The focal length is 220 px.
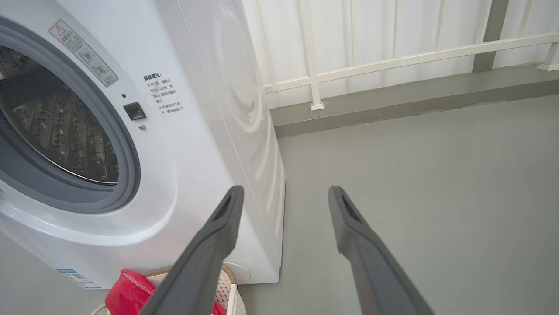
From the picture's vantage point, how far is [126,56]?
229mm

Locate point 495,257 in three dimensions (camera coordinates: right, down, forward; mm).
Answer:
(453, 173, 443)

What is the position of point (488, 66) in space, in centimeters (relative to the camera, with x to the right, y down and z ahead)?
(111.6, -58.9, 112.9)

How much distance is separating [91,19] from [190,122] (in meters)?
0.137

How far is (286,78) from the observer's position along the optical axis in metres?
1.194

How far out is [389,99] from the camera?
1110mm

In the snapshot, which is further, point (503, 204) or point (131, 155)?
point (503, 204)

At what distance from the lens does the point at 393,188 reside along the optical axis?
696 mm

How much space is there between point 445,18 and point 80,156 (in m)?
1.591

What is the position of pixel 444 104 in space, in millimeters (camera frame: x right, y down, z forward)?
(771, -333, 1012)

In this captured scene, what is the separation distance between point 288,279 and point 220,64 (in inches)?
19.25

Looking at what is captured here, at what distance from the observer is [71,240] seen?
0.455 metres

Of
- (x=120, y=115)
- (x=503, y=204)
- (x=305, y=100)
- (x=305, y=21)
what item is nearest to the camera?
(x=120, y=115)

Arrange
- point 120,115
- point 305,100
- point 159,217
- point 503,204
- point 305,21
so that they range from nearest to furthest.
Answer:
point 120,115, point 159,217, point 503,204, point 305,21, point 305,100

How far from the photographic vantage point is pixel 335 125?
44.89 inches

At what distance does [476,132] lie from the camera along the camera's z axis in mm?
809

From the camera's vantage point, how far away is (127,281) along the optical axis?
1.560ft

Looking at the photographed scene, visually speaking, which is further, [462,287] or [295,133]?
[295,133]

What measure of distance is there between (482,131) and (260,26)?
1.061 metres

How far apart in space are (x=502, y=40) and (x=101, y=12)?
1.586 m

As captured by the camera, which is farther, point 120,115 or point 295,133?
point 295,133

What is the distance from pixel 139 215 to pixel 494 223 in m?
0.793

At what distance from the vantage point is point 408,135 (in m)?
0.912
